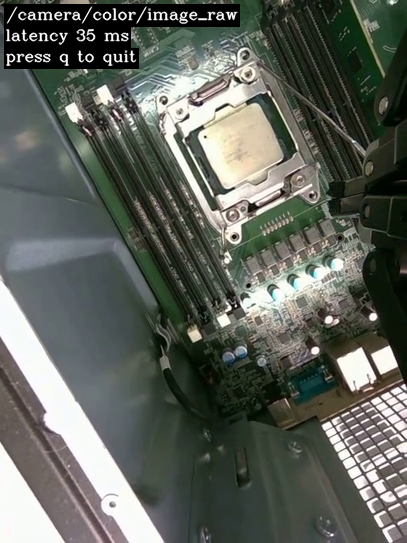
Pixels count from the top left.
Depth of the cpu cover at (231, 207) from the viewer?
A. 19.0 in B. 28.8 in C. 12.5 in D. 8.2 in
D. 8.2 in
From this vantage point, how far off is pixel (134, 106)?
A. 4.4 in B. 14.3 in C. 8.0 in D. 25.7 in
C. 8.0 in
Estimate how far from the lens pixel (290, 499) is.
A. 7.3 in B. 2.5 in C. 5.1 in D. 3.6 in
C. 5.1 in
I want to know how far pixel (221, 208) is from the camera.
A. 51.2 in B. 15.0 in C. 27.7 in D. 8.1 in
D. 8.1 in
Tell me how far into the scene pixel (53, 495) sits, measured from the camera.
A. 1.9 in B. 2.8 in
B. 2.8 in
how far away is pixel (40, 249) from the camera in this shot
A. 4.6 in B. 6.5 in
A. 4.6 in
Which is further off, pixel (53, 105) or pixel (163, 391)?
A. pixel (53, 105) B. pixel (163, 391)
A. pixel (53, 105)
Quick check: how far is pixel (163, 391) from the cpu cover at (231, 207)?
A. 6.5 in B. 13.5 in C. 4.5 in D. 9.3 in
C. 4.5 in
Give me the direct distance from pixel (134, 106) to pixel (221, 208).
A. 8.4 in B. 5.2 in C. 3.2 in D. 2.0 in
C. 3.2 in
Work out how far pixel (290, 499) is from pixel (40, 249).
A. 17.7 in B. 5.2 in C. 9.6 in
B. 5.2 in
